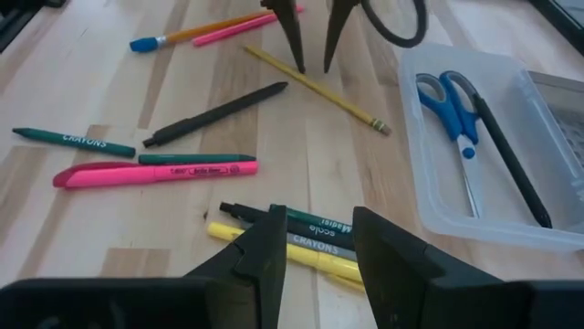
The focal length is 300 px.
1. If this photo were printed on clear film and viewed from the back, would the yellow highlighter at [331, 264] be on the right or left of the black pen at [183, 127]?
left
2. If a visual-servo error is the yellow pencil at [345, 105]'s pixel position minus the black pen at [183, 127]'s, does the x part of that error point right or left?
right
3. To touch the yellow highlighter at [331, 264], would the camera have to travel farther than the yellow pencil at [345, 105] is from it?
no
